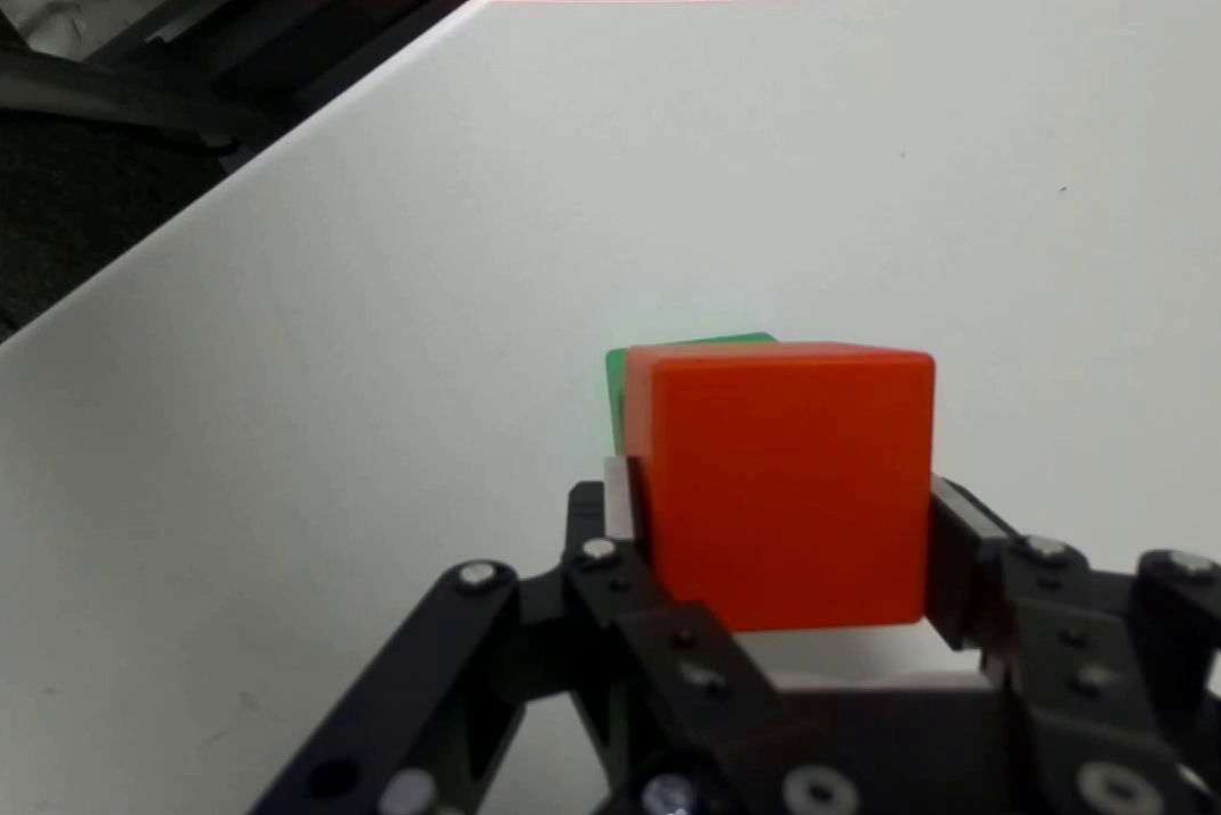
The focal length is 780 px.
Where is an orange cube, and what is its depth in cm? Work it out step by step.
Location: (791, 489)
Edge pixels: (610, 479), (930, 494)
Size in the image = sqrt((930 - 610)**2 + (494 - 479)**2) = 320 px
Real size ~ 6.1 cm
Depth = focal length * real size / size in the image = 780 * 6.1 / 320 = 14.9 cm
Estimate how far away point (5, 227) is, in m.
1.05
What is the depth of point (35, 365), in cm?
22.4
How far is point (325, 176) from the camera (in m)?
0.21
